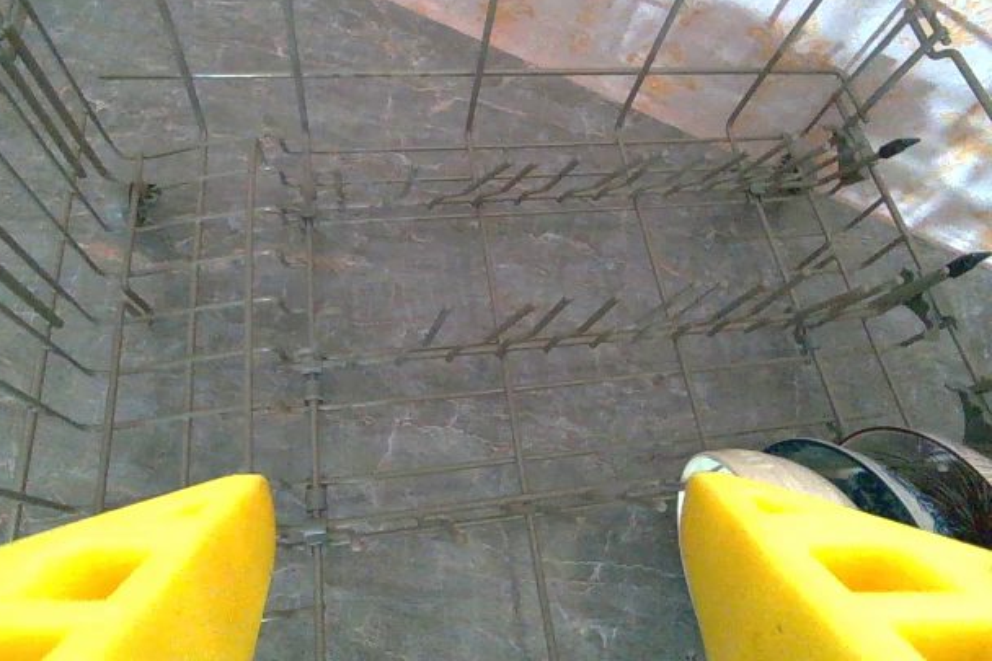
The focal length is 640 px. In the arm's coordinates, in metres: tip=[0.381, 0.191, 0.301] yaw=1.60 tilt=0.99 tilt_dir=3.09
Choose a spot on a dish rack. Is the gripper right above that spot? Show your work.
Dish rack: pixel (446, 330)
Spot straight below the gripper: (414, 600)
Offset right in the picture ≈ 0.013 m
Offset up in the picture ≈ 0.156 m
Picture right, in the arm's axes = (cos(yaw), sin(yaw)) = (cos(1.60), sin(1.60)) = (-0.029, 1.000)
Picture up, in the arm's axes = (-sin(yaw), cos(yaw)) = (-1.000, -0.029)
Move = offset right × picture right + offset up × picture up = 0.013 × (-0.029, 1.000) + 0.156 × (-1.000, -0.029) = (-0.156, 0.008) m
New position = tip + move = (0.381, 0.191) + (-0.156, 0.008) = (0.225, 0.199) m
Length of the move = √((-0.156)² + 0.008²) = 0.156 m
Lined up (within 0.02 m)? 0.156 ≥ 0.02, so no
